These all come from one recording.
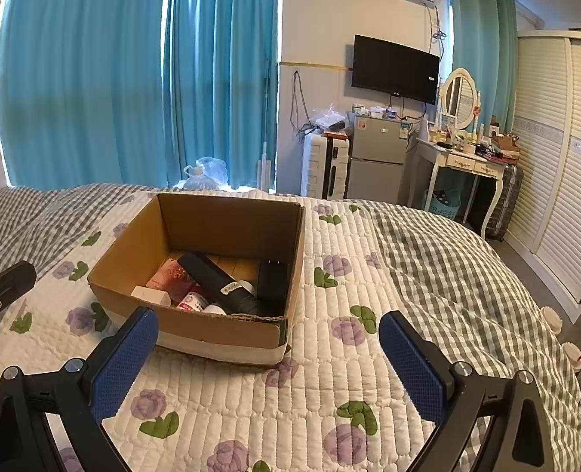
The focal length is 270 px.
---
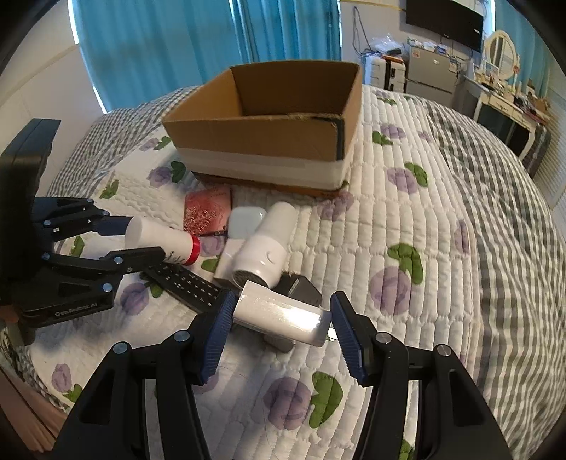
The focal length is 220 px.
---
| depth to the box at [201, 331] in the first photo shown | 23 cm |
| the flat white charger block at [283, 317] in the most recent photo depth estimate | 11 cm |
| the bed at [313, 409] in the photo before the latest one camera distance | 23 cm |
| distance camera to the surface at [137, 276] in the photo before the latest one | 32 cm |
